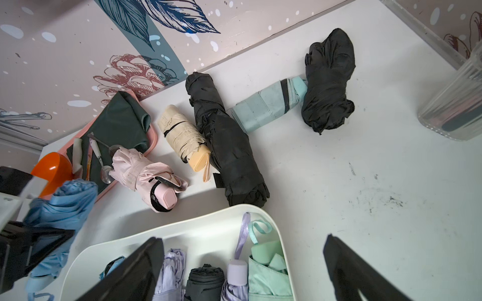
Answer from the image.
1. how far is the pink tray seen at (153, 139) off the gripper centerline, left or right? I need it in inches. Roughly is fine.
left by 9
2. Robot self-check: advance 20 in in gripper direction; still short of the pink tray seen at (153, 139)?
No
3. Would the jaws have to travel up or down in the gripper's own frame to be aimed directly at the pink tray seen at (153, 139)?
down
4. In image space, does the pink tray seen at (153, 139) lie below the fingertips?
No
